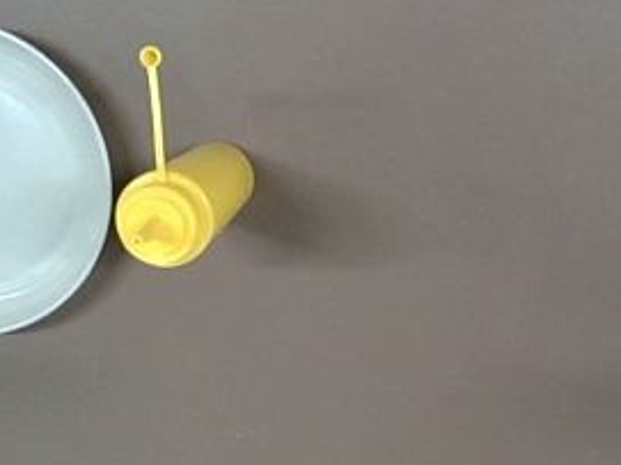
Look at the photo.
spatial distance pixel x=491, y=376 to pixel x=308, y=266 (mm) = 139
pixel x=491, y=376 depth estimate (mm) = 571
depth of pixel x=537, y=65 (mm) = 528
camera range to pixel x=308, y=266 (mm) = 569
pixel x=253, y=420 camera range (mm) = 595
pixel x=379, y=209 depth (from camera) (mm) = 557
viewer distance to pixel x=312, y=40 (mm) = 540
